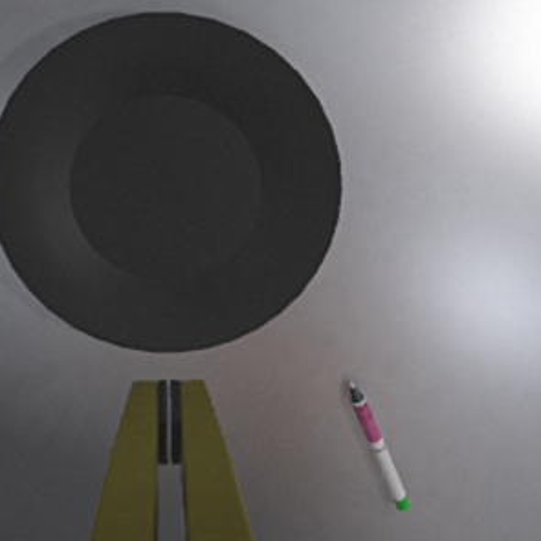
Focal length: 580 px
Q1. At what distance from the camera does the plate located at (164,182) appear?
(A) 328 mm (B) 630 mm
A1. A

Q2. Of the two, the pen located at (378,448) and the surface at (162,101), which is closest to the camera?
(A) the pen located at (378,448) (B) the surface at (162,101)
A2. B

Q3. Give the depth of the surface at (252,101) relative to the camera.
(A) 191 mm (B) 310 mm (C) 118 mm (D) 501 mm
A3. B

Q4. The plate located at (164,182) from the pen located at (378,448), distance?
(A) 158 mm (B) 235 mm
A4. B

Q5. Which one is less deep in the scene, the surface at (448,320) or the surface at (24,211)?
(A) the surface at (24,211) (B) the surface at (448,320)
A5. A

